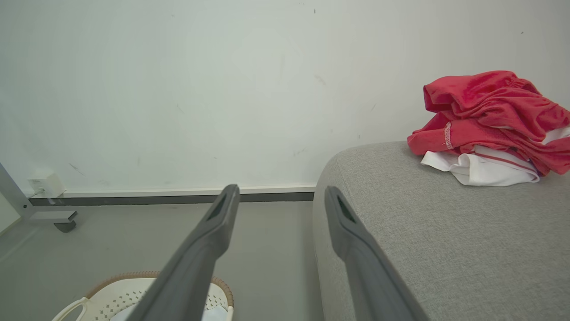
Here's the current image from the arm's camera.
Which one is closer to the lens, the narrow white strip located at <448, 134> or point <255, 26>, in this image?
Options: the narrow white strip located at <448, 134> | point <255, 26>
the narrow white strip located at <448, 134>
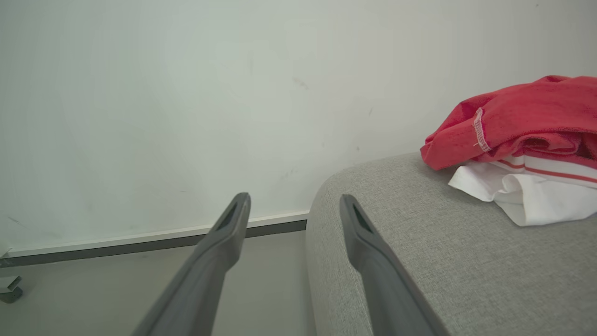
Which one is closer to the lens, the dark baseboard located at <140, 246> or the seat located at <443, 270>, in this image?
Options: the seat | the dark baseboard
the seat
